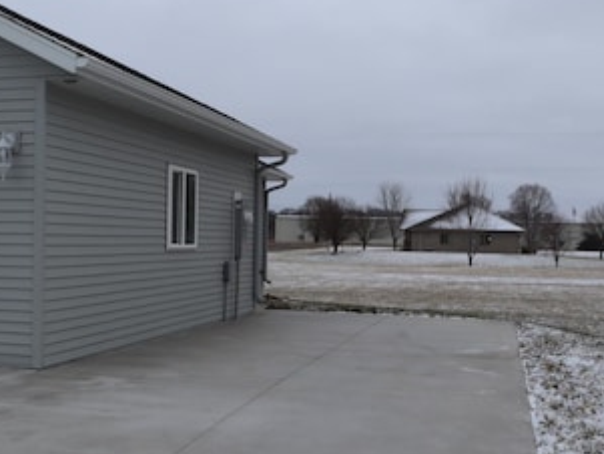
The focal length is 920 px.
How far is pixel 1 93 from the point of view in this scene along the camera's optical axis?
870 cm

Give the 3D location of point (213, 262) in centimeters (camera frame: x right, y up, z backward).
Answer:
(-139, -55, -1436)

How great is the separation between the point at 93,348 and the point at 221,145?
5.41 m

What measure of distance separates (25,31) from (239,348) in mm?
4665

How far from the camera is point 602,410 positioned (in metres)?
7.90

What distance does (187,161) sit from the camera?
42.6ft

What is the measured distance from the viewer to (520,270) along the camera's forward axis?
46.9 metres

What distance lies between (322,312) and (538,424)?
993cm

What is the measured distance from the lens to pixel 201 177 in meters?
13.7

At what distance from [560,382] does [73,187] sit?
5.27 m

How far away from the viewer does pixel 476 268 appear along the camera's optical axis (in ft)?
160

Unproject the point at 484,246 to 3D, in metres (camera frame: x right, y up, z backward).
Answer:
(15.23, -1.68, -80.35)

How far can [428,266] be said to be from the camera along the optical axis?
49.0 metres

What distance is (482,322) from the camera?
16.2m

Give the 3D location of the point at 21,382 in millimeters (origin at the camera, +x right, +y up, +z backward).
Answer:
(-2494, -1383, -7883)

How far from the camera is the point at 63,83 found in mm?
8775

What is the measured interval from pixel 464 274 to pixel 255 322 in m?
26.9

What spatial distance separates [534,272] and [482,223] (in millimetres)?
35551
